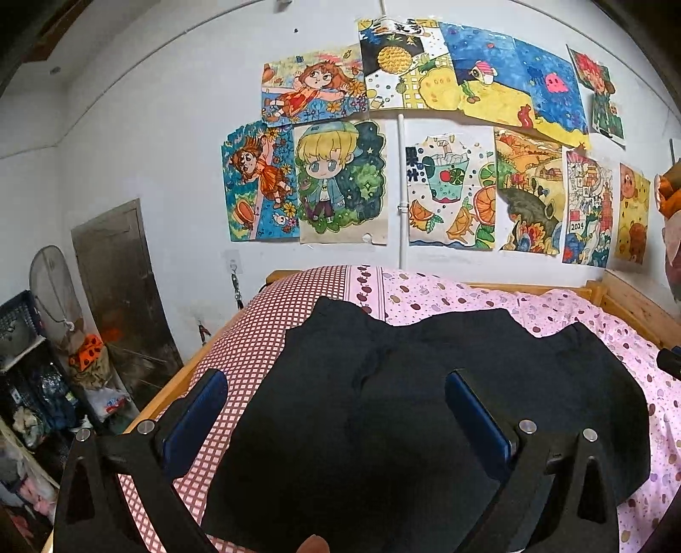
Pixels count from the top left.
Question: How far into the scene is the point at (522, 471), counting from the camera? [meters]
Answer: That's 0.044 m.

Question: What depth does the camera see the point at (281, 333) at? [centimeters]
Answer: Its depth is about 38.4 cm.

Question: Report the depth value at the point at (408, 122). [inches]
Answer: About 22.5 in from the camera.

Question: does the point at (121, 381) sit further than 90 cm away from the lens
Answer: yes

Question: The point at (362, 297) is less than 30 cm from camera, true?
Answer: no

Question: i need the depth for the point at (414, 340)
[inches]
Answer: 10.8 in, roughly.

